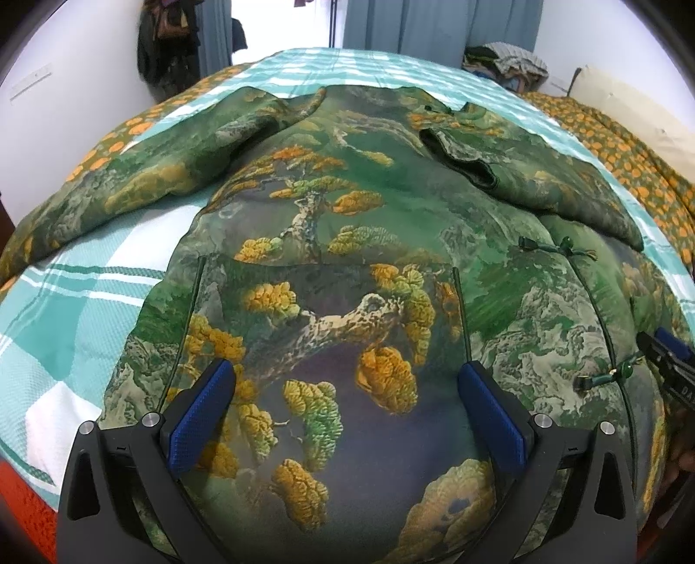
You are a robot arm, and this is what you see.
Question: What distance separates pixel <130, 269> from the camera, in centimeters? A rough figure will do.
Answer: 14 cm

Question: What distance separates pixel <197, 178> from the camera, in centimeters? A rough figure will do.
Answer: 18 cm

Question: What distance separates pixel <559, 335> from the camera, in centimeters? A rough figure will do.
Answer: 10 cm

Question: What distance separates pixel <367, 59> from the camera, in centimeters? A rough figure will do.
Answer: 78 cm

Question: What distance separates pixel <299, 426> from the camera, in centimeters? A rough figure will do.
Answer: 9 cm

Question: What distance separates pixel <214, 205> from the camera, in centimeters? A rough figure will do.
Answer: 16 cm

